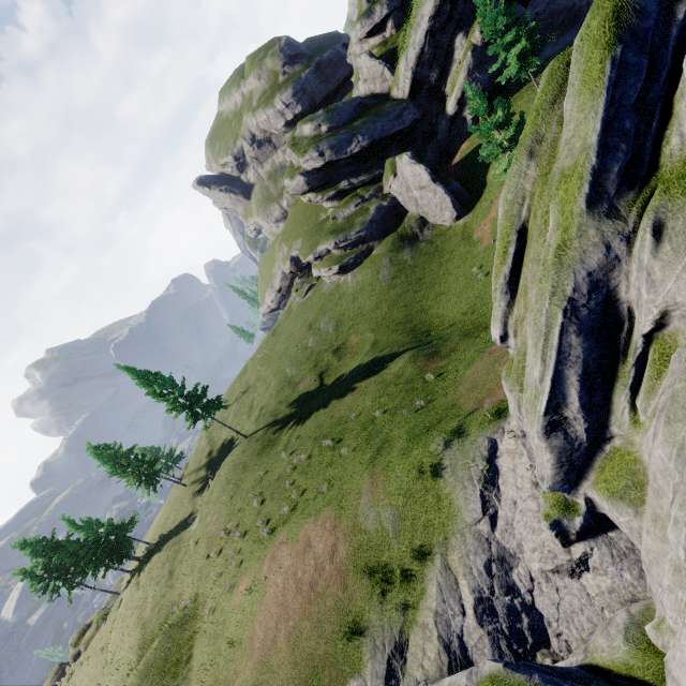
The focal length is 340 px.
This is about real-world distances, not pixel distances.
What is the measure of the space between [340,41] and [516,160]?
72.5 meters

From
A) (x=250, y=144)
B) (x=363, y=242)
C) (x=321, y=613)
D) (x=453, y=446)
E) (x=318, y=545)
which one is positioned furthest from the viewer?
(x=250, y=144)

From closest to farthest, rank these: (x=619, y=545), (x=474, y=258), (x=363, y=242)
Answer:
(x=619, y=545) < (x=474, y=258) < (x=363, y=242)

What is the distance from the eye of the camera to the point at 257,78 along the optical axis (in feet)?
204

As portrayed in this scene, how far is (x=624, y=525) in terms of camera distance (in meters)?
8.42

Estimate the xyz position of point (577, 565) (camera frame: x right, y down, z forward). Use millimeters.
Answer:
(6876, 6530, 10070)

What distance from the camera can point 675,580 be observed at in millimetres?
6590

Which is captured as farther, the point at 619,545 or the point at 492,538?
the point at 492,538

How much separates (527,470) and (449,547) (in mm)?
4392

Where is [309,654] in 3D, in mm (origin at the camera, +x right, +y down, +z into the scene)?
(-1463, 13497, 14867)

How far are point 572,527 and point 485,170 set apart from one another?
116 feet

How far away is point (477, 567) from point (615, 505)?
594 cm

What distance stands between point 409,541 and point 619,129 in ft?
48.8

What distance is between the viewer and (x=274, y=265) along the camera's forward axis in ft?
203

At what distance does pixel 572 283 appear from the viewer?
7129 millimetres

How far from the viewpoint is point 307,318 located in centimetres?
4878

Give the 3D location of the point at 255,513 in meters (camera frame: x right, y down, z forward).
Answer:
(-6.92, 13.54, 27.16)

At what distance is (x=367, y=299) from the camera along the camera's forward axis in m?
40.8

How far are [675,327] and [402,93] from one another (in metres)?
42.3

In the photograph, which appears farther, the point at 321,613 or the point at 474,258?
the point at 474,258

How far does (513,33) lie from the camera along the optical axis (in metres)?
27.9

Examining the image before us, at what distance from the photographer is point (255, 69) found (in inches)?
2434
